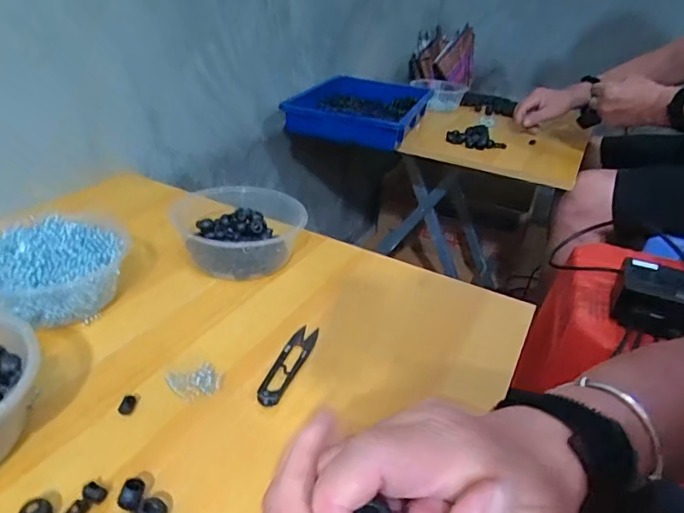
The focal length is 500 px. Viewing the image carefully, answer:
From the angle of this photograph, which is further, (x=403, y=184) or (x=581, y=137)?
(x=403, y=184)

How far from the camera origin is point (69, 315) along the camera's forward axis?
0.41m

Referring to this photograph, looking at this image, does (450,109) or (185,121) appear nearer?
(185,121)

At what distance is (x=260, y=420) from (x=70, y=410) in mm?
132

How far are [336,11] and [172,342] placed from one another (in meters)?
1.05

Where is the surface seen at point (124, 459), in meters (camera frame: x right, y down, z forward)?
(-0.140, 0.130, 0.316)

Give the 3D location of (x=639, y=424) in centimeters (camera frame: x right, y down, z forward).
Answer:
(14.0, 7.9, 24.1)

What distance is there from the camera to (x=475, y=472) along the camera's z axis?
169 millimetres

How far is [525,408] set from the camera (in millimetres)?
232

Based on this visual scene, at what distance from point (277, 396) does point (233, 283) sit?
161mm

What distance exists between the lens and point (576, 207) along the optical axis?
87.2 centimetres

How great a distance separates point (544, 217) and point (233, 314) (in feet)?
3.39

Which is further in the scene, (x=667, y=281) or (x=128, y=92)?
(x=128, y=92)

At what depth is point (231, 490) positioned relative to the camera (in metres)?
0.31

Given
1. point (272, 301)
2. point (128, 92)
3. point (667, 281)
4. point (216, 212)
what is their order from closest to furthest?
point (272, 301)
point (667, 281)
point (216, 212)
point (128, 92)

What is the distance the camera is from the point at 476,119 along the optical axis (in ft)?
3.48

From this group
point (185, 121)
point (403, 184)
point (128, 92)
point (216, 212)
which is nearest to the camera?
point (216, 212)

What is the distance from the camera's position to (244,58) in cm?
84.1

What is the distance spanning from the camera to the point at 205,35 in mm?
749

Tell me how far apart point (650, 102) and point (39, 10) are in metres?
0.81

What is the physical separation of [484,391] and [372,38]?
1.19 m

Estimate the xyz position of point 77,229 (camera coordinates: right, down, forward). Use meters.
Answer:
(-0.241, -0.025, 0.446)

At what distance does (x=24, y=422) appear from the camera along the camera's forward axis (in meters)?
0.33
